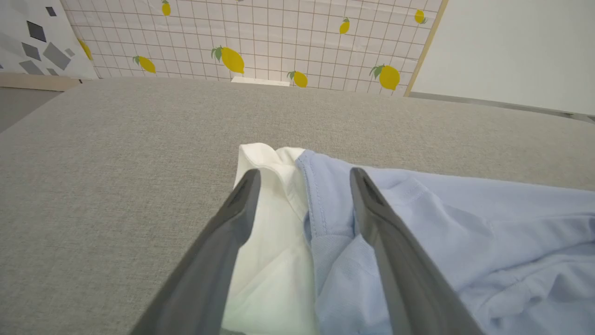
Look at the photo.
Input: From where this photo was taken, how far away is the spot at 64,269? A rough figure will do.
Output: 147mm
Input: From where this photo was taken, how far away is the spot at 94,123? A rough figure will do.
Output: 267mm
Input: From where this photo was taken, how far away is the spot at 368,87? A rough figure will do.
Output: 885mm
Input: From where this photo was taken, how far away is the spot at 201,95? A rough figure will do.
Output: 333mm
Input: From where this photo was taken, how far away is the spot at 301,138? A rough figure will do.
Output: 267mm
Input: From where this photo was taken, how far away is the spot at 353,304? A rough figure will do.
Output: 113mm
